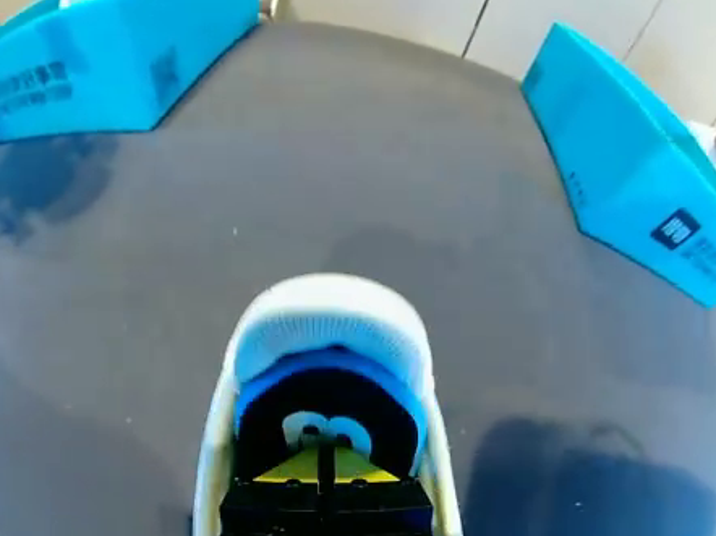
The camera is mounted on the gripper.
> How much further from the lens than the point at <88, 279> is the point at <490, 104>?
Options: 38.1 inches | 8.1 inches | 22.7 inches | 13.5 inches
8.1 inches
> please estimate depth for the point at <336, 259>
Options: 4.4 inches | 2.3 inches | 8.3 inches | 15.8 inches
8.3 inches
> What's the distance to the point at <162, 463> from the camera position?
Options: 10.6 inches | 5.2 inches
5.2 inches
